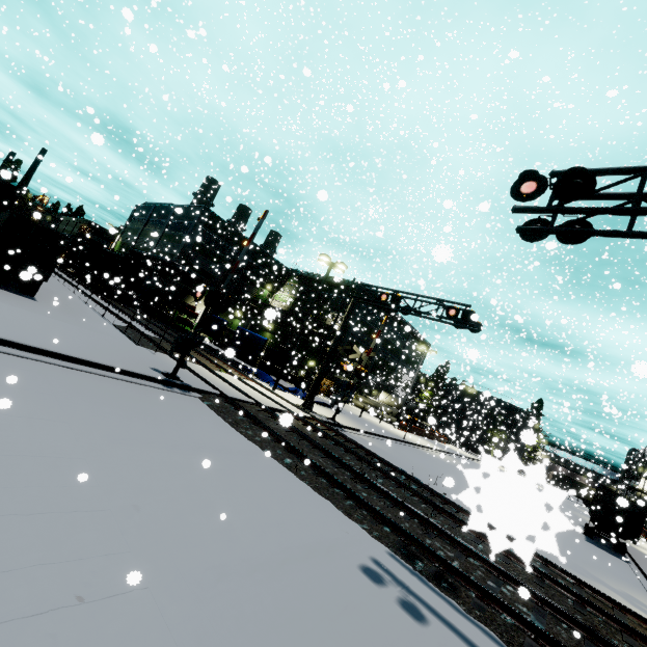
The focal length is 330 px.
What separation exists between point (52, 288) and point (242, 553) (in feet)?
97.5

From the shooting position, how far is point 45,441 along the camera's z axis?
18.0ft

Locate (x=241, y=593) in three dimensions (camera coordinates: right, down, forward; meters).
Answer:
(-1.04, 3.42, 4.21)

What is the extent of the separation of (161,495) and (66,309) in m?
19.1

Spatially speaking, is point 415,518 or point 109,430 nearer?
point 109,430

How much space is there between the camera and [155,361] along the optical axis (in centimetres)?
1433

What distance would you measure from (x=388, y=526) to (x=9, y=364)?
1000 centimetres

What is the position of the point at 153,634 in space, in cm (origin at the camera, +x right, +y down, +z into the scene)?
(-165, 300, 321)

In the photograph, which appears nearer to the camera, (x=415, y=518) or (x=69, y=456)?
(x=69, y=456)

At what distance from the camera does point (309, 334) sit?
4337 cm

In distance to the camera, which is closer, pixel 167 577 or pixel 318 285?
pixel 167 577

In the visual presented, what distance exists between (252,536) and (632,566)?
26.2 m

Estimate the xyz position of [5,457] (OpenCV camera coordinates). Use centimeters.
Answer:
(-451, 191, 469)

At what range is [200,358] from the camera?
72.7 ft

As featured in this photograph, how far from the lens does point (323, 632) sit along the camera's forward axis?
13.7 ft

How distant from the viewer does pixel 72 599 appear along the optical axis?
3.18 metres

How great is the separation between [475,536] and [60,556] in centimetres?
1140

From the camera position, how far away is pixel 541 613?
24.5 feet

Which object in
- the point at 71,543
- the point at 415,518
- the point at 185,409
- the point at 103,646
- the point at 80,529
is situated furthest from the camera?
the point at 185,409

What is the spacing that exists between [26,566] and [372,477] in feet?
36.8

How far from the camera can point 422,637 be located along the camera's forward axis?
197 inches

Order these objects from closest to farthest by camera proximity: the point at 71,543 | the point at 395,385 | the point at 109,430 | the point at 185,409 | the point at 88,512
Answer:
1. the point at 71,543
2. the point at 88,512
3. the point at 109,430
4. the point at 185,409
5. the point at 395,385

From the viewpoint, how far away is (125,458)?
6.11 metres
